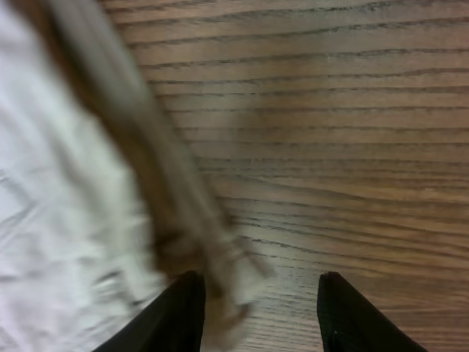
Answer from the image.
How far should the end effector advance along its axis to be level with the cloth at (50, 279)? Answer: 0.079 m
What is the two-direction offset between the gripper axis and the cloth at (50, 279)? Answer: left: 0.128 m, down: 0.073 m
